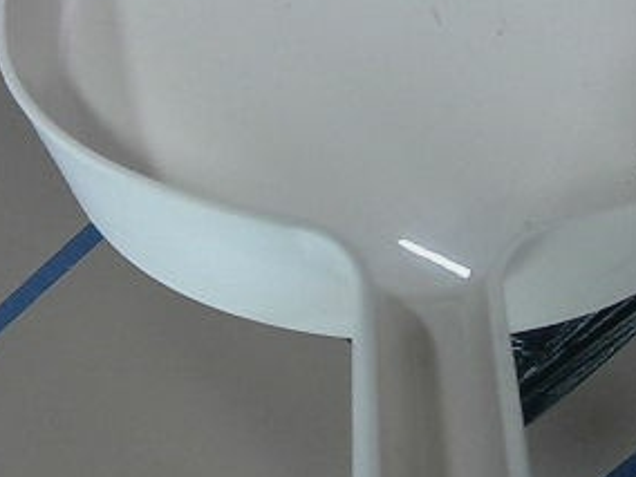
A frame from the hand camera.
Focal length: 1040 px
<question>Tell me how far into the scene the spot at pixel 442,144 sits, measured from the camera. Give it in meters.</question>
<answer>Depth: 0.247m.</answer>
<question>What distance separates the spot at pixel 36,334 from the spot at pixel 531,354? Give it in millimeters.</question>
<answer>Estimated: 245mm.</answer>
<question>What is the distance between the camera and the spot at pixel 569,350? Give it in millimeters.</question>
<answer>It's about 373mm away.</answer>
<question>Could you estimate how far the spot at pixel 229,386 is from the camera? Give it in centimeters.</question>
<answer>About 47.8cm.</answer>
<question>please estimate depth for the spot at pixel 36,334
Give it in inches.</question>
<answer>Maybe 19.5in.</answer>
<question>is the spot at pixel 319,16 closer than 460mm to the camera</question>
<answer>yep</answer>
